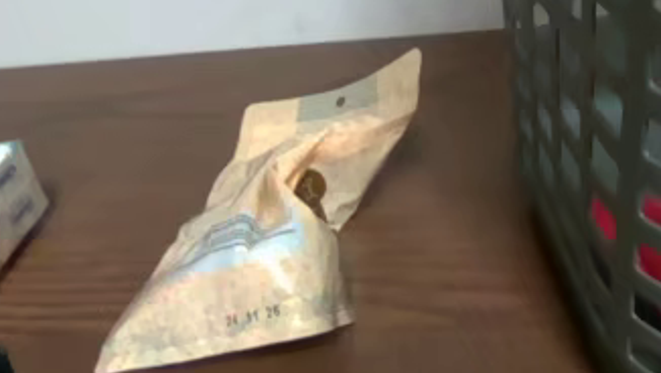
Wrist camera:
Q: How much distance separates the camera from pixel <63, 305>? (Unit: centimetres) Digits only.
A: 37
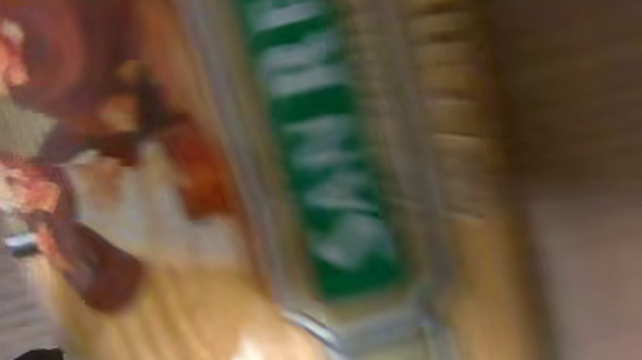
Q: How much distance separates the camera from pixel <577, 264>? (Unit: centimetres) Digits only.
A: 10
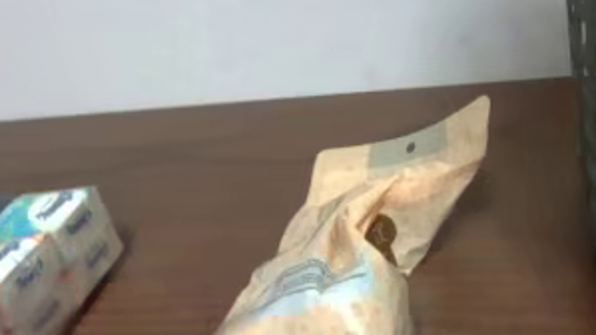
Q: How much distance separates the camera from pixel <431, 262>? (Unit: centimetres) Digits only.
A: 39
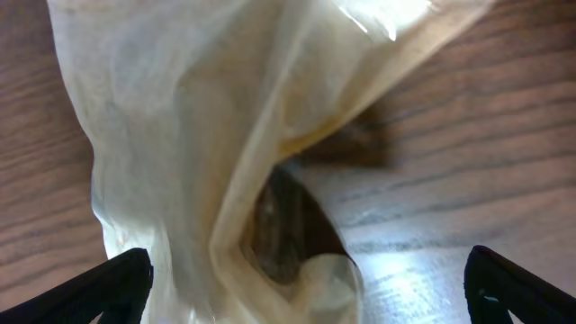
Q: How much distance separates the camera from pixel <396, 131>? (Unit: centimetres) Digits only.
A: 13
